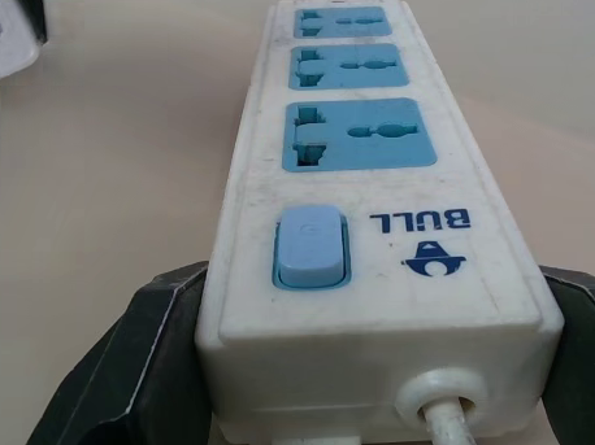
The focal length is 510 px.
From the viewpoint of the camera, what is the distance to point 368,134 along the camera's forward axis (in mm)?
120

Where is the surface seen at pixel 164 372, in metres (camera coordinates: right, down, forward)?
(-0.016, 0.019, 0.064)

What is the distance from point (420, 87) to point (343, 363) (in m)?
0.085

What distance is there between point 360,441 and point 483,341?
31 mm

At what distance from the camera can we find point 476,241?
8.4 centimetres

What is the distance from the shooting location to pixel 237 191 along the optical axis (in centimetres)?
10.2

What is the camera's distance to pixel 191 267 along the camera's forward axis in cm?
9.3

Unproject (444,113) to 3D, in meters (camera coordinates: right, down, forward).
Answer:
(0.036, -0.026, 0.122)

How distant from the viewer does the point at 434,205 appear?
0.305 ft

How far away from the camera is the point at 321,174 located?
10.4 centimetres

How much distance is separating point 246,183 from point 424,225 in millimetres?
37

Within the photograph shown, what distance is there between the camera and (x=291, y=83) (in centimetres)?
13.9

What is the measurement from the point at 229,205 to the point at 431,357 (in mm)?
47

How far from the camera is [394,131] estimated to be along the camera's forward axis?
12.0cm

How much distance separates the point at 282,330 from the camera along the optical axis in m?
0.073

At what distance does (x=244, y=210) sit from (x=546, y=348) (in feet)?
0.182

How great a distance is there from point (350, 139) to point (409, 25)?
7.9 cm

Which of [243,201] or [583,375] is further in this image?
[243,201]

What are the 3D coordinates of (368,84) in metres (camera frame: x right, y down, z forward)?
(0.019, -0.037, 0.136)
